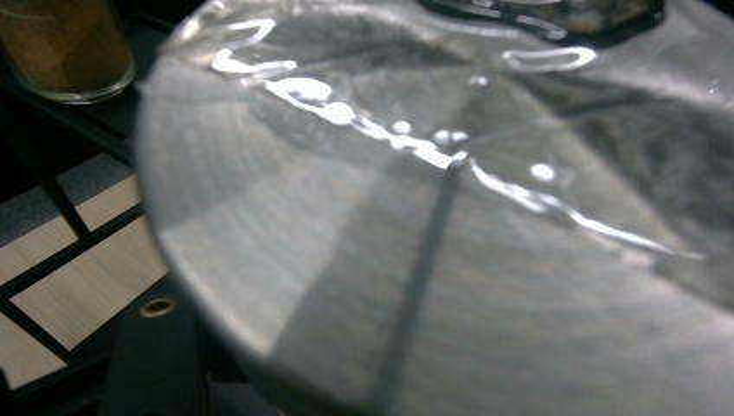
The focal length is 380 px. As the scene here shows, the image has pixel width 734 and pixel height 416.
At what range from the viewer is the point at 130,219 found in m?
0.380

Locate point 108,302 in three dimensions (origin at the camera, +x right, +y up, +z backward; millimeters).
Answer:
(-307, -113, -444)

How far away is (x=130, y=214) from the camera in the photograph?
1.247ft

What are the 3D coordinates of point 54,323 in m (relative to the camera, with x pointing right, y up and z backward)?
(-0.350, -0.130, -0.420)

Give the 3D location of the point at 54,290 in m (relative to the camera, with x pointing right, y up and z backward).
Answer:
(-0.373, -0.099, -0.447)

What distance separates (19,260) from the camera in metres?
0.473

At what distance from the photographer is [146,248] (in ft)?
1.646

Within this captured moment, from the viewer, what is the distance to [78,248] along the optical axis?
0.340m

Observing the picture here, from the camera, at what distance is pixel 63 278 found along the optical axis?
458mm

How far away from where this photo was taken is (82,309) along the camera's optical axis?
0.435 m

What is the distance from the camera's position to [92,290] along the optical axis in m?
0.452

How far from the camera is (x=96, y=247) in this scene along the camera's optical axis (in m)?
0.495
